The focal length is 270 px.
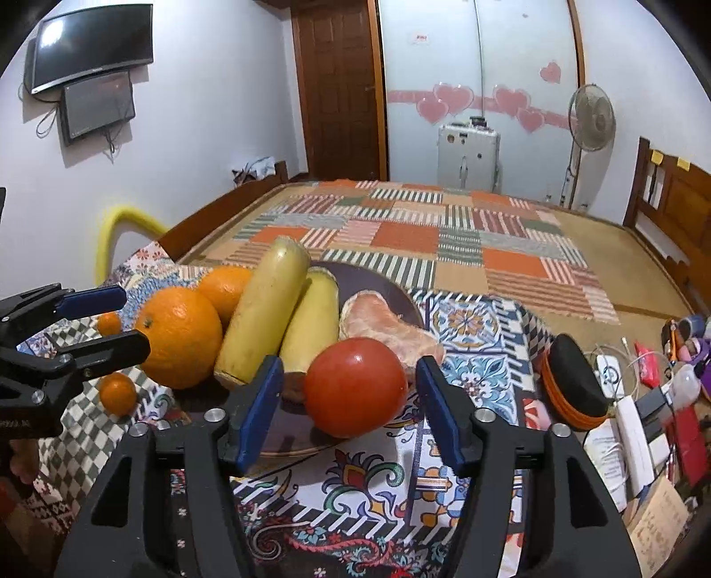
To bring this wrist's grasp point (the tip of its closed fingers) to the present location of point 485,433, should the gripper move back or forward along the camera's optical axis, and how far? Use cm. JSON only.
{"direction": "back", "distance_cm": 6.3}

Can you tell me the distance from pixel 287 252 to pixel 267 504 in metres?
0.162

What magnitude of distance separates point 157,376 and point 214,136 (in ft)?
6.251

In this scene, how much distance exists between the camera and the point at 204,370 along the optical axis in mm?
146

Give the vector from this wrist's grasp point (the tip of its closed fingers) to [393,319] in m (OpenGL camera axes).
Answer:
(0.030, 0.020, -0.056)

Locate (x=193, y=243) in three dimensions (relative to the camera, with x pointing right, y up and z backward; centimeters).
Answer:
(-52.6, 17.5, -82.7)

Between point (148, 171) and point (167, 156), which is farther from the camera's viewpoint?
point (167, 156)

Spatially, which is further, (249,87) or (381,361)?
(249,87)

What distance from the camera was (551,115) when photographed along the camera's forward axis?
3.928ft

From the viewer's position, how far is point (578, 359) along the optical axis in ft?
0.858

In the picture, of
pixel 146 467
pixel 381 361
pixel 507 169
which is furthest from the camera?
pixel 507 169

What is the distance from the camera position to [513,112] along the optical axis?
1.319m

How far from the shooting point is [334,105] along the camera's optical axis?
7.196 ft

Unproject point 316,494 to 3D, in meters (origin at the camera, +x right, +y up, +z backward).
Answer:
(-0.018, -0.112, -0.124)

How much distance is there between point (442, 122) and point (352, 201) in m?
1.208

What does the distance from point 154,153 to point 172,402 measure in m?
1.523

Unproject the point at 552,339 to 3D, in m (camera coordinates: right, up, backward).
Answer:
(0.315, -0.068, -0.334)

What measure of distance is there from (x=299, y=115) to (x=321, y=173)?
2.242ft

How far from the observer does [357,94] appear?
206.1cm

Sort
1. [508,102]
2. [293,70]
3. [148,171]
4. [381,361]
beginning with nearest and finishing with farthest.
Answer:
[381,361]
[148,171]
[508,102]
[293,70]

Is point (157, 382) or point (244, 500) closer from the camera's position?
point (244, 500)

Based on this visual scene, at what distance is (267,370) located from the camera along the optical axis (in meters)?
0.103

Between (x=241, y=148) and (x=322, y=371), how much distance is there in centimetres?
216.0

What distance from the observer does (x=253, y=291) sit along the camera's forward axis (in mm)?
167

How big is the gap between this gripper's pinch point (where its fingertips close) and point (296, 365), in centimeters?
3.5

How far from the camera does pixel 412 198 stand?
1.009 meters

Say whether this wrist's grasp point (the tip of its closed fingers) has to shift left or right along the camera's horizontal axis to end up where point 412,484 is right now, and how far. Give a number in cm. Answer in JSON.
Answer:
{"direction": "right", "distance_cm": 3.5}
